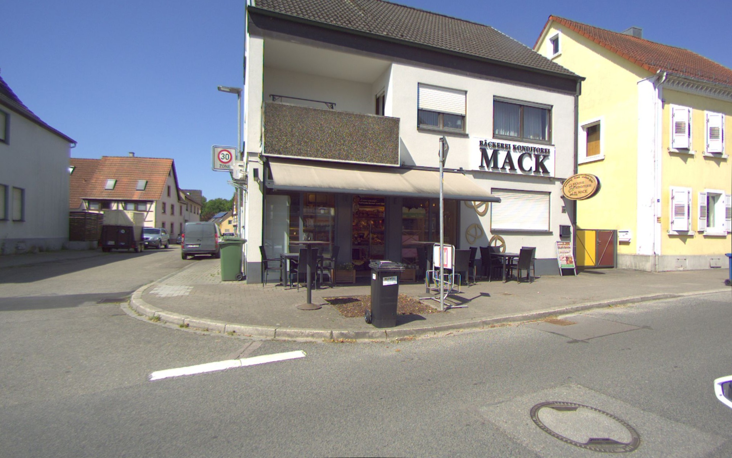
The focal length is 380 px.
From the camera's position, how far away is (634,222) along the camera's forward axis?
14.7m

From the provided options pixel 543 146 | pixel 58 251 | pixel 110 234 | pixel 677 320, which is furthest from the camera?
pixel 110 234

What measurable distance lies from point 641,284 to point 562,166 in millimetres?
4380

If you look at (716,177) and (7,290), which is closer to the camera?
(7,290)

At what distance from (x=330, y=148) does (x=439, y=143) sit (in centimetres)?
364

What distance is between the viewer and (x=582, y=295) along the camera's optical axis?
330 inches

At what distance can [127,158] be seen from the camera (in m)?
45.6

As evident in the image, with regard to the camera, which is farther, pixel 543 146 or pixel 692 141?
pixel 692 141

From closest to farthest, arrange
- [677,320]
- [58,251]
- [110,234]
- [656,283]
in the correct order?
[677,320] < [656,283] < [58,251] < [110,234]

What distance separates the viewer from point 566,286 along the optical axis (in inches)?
377

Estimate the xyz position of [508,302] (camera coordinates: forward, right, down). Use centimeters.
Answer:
(743, 276, 134)

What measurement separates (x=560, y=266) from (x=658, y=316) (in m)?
6.16

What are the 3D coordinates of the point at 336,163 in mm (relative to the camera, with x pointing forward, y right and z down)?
(9791, -835, -1721)

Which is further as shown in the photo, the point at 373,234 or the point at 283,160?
the point at 373,234

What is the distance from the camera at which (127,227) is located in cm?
2379

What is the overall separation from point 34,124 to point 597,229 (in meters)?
27.7

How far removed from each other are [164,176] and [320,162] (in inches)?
1715

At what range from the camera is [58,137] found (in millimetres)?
22416

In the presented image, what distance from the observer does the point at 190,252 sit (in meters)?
19.0

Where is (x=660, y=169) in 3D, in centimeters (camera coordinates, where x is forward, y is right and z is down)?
(1461, 1135, -232)

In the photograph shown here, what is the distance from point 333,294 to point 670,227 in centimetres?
1447

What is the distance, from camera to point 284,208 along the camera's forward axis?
32.8 ft

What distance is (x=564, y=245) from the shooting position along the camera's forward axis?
12620 mm
